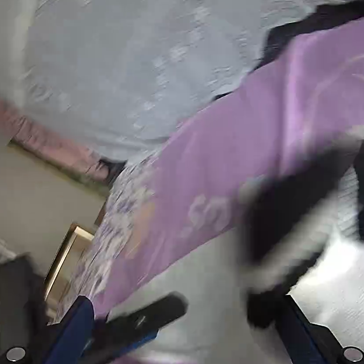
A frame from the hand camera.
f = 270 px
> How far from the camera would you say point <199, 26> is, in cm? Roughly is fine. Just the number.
53
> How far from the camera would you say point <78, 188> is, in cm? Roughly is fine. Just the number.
177
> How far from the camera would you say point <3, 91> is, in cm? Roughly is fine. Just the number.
95
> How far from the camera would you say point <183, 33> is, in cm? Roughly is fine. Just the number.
56
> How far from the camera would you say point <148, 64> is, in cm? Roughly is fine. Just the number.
66
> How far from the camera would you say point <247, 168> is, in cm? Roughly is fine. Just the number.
35
